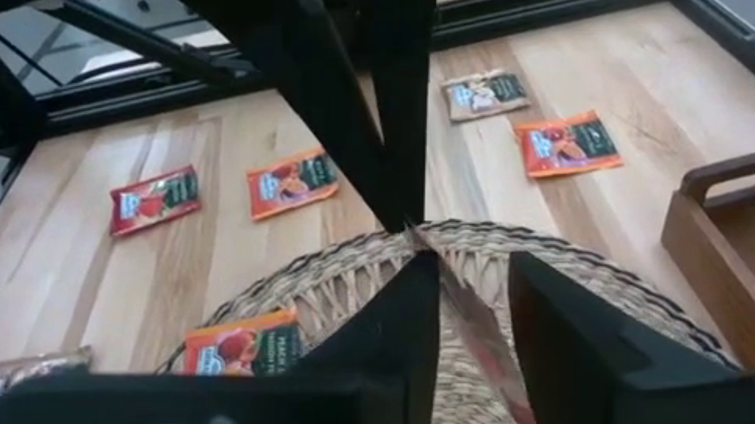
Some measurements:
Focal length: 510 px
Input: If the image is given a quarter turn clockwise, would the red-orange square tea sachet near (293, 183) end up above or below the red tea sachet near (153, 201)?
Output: below
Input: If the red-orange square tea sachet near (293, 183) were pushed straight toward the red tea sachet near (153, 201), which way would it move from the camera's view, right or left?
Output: left
